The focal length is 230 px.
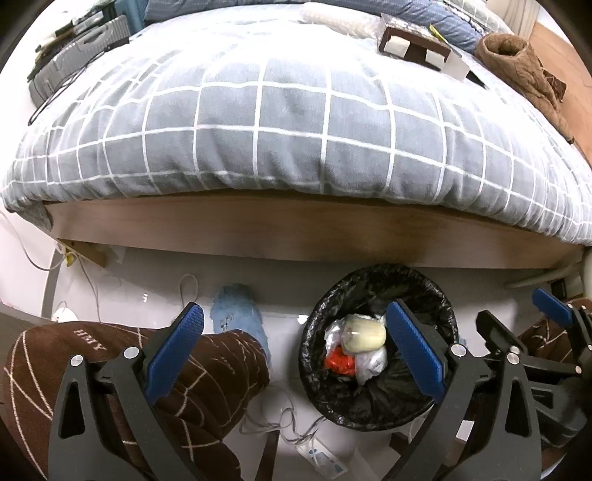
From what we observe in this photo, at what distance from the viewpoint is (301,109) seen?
5.30 inches

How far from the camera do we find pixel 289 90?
132 mm

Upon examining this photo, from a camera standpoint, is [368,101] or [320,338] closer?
[368,101]

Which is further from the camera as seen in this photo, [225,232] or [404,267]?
[404,267]

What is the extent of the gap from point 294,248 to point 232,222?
0.313 ft

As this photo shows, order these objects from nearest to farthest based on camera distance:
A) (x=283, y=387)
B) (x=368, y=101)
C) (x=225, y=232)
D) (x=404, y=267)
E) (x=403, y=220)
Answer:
(x=368, y=101) → (x=403, y=220) → (x=225, y=232) → (x=404, y=267) → (x=283, y=387)

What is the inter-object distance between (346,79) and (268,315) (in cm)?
52.9

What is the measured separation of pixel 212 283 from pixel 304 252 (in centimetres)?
36.8

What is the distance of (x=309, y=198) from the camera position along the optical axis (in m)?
0.207

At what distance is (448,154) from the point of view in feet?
0.456

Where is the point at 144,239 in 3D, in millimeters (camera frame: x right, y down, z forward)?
(-255, -7, 327)

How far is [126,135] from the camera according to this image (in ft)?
0.449

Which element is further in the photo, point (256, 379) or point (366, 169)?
point (256, 379)

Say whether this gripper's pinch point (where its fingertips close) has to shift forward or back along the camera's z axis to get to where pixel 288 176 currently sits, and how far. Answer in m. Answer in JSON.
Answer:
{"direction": "forward", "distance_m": 0.027}

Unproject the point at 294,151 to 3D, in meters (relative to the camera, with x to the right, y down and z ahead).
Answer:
(0.000, -0.062, 0.145)

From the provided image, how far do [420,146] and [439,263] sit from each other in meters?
0.282

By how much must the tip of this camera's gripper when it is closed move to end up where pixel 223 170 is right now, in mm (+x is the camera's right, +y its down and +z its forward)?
(-52, -89, 28)

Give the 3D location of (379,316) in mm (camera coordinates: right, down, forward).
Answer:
(199, 171, 486)

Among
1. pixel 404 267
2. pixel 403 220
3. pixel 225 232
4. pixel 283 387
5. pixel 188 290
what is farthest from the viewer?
pixel 188 290

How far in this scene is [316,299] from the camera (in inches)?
22.51

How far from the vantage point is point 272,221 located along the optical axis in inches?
9.79

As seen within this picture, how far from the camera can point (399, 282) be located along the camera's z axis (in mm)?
361

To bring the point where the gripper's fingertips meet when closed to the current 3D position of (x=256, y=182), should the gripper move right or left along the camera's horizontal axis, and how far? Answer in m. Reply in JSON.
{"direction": "left", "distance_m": 0.028}

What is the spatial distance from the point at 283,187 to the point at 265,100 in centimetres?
6.8

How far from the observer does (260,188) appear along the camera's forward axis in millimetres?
173

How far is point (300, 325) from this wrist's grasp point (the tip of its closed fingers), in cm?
45.0

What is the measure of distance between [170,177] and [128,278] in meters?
0.652
